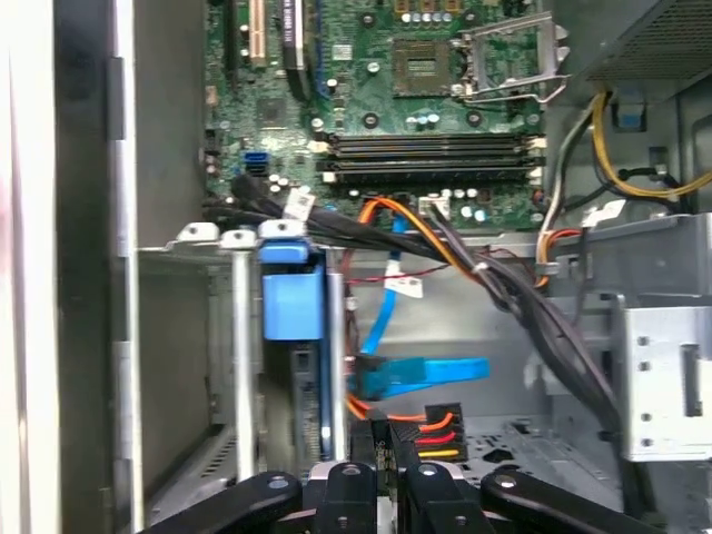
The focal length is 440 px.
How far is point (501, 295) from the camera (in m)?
0.260
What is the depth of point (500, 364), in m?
0.336
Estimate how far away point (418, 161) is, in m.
0.310
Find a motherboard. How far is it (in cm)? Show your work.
Pixel: (352, 100)
Edge pixels: (207, 113), (542, 115)
Size in the image = √((542 - 207)² + (115 - 113)²) = 335 px
Actual size ≈ 24.4 cm
Distance = focal length × actual size / size in the image = 440 × 24.4 / 335 = 32.0 cm
